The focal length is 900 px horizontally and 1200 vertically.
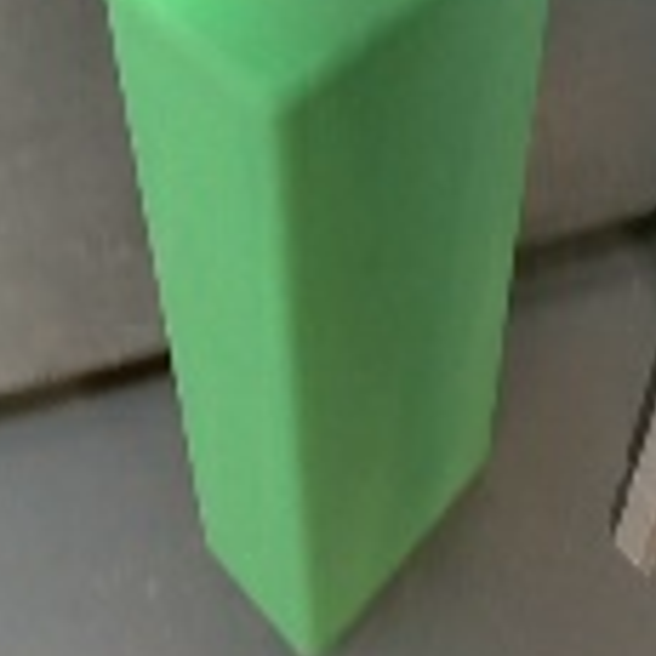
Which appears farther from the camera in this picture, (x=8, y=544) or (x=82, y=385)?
(x=82, y=385)

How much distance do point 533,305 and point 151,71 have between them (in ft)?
0.438

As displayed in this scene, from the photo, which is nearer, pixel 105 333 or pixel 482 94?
pixel 482 94

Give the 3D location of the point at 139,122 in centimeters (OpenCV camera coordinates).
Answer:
(-2.6, -2.1, 13.1)

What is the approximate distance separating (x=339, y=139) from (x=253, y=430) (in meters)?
0.045

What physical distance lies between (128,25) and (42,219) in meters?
0.095

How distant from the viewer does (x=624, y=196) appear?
0.233 metres

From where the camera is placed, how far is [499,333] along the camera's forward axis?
0.180 metres

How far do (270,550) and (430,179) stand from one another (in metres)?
0.061

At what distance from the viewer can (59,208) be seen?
208 mm

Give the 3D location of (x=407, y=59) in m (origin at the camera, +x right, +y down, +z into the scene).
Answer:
(0.011, -0.026, 0.121)

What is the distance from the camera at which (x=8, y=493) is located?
0.666 feet

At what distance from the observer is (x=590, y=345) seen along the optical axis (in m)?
0.222

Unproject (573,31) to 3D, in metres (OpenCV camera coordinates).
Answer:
(0.061, -0.055, 0.227)

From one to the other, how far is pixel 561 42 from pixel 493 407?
7.1 centimetres

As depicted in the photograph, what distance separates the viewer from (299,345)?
129mm

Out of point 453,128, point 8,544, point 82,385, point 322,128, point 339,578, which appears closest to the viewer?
point 322,128

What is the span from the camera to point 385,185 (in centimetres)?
12.9

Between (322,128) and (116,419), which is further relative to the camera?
(116,419)

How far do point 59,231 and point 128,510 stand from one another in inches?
1.97

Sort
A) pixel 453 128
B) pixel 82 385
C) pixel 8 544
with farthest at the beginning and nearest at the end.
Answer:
1. pixel 82 385
2. pixel 8 544
3. pixel 453 128

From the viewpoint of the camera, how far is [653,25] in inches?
9.07

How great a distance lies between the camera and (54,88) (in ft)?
0.678
